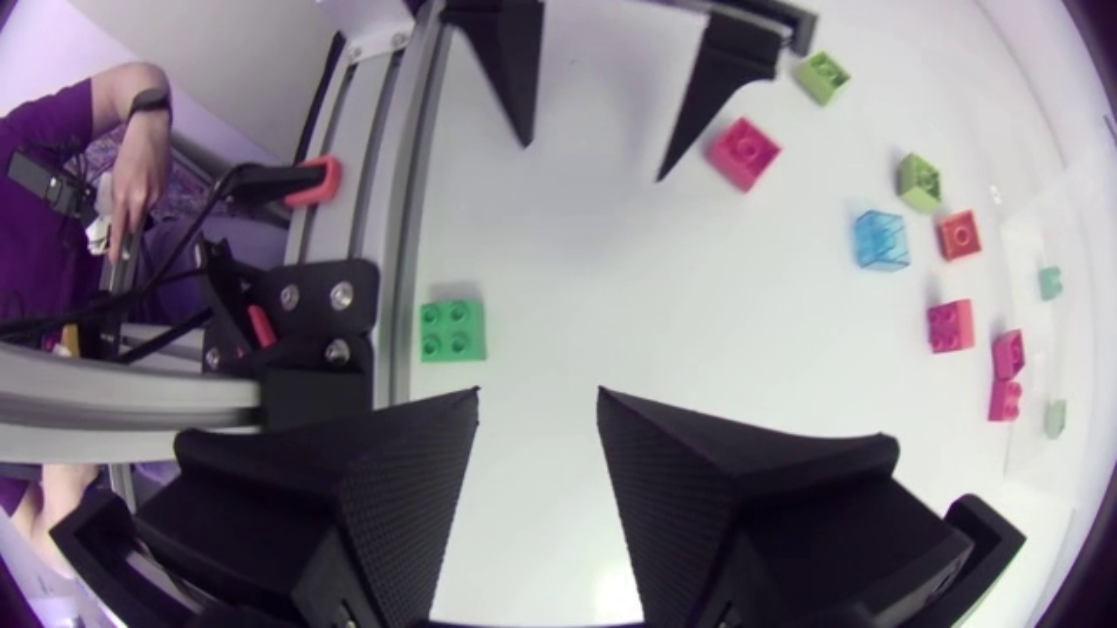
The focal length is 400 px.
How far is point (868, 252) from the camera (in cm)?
17.6
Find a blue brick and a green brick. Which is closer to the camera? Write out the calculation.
Blue brick: pixel (878, 227), depth ≈ 17.1 cm
Green brick: pixel (451, 320), depth ≈ 20.2 cm
Compare the depths: 17.1 < 20.2
Answer: blue brick
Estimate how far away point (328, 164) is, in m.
0.205
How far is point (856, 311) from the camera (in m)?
0.185
